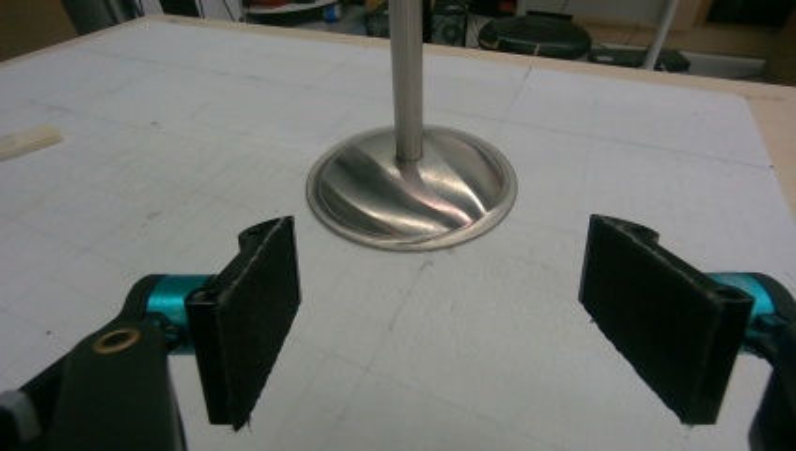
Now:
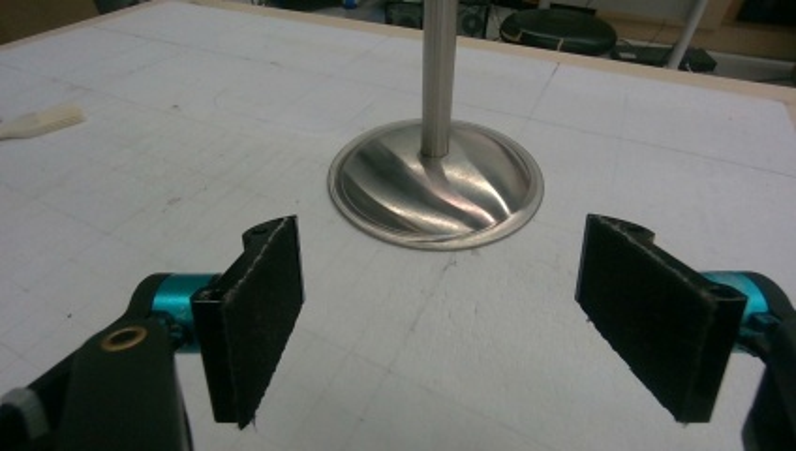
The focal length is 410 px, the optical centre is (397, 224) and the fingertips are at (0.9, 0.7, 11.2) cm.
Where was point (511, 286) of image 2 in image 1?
[487, 282]
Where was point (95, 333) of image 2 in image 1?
[87, 336]
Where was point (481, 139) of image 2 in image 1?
[456, 143]
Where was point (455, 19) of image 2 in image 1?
[420, 26]
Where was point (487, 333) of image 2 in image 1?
[463, 329]
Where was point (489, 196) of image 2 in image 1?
[464, 196]
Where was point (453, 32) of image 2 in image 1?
[420, 39]
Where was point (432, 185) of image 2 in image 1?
[409, 187]
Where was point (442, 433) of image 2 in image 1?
[420, 426]
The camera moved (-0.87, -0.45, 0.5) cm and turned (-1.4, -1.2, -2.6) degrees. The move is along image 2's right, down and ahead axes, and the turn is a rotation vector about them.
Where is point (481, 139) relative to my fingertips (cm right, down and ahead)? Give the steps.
In image 1: (456, 143)
Lens distortion: small, but the shift is too small to rely on once the turn is undone
Depth by eye ~ 30.4 cm
Right of the camera = (x - centre x) * depth / focal length = (481 - 397) * 30.4 / 410 = 6.2 cm
Down from the camera = (y - centre y) * depth / focal length = (139 - 224) * 30.4 / 410 = -6.3 cm
Offset = (right, down, depth) - fingertips = (6.2, -6.3, 30.4) - (0.9, 0.7, 11.2) = (5.3, -7.0, 19.2) cm
Would the fingertips close on that exact spot? no
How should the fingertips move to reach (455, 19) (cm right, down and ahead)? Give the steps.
In image 1: (420, 26)
Lens distortion: small
Without the rotation = (420, 26) rotated by (1.4, 1.2, 2.6) degrees = (438, 15)
Shift in x = 438 - 455 = -17 px
Pixels from centre = 438 - 397 = 41 px
Depth = (focal length * move right - pixels from centre * move ahead) / shift = (410 * (-0.87) - 41 * 0.5) / (-17) = (-356.7 - 20.5) / (-17) = -377.2 / (-17) = 22.2 cm
Right of the camera = (x - centre x) * depth / focal length = (455 - 397) * 22.2 / 410 = 3.1 cm
Down from the camera = (y - centre y) * depth / focal length = (19 - 224) * 22.2 / 410 = -11.1 cm
Offset = (right, down, depth) - fingertips = (3.1, -11.1, 22.2) - (0.9, 0.7, 11.2) = (2.2, -11.8, 11.0) cm
Would the fingertips close on that exact spot? no
